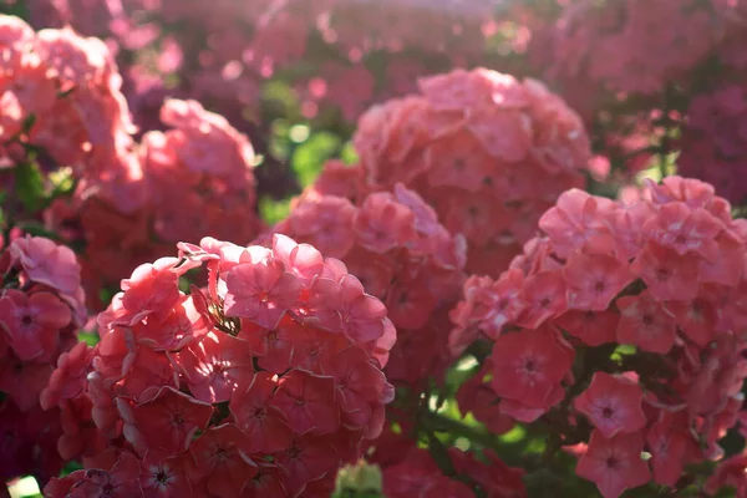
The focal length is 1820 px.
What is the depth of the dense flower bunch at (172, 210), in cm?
85.7
